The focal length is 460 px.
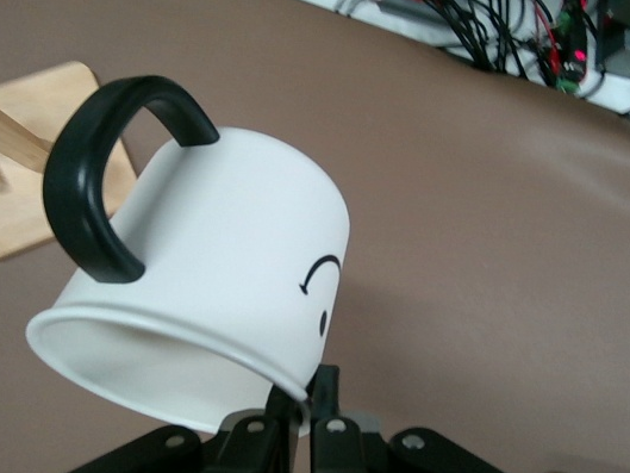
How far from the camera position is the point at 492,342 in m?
0.509

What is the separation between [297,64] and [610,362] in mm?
502

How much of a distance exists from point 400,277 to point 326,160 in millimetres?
153

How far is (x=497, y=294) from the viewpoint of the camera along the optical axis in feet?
1.695

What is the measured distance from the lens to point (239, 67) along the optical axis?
515 mm

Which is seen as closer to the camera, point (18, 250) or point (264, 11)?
point (18, 250)

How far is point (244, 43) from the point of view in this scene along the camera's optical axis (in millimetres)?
518

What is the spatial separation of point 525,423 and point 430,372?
12.5 centimetres

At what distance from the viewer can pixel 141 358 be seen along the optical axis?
191 millimetres

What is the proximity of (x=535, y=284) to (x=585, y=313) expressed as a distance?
0.072 meters

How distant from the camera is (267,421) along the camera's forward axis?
123mm

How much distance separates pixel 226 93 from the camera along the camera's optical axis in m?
0.509

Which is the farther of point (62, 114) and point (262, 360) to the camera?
point (62, 114)

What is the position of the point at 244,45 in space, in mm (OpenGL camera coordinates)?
(-78, 213, -518)

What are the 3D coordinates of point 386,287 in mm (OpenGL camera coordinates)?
(78, -56, -503)

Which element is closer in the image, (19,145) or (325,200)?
(325,200)

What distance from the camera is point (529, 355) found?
51.2cm

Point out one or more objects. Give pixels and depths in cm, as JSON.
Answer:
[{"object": "cup", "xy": [219, 259], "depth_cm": 13.3}]
